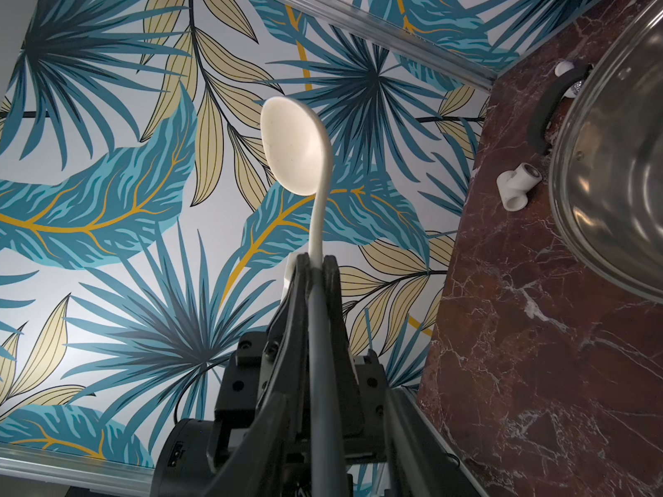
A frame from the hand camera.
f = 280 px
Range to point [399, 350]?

0.679 metres or so.

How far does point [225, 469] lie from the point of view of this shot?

It's about 0.064 metres away.

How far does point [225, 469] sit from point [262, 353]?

I get 0.110 metres.

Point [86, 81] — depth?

Roughly 0.537 metres.

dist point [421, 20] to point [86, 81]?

They're about 0.688 metres apart.

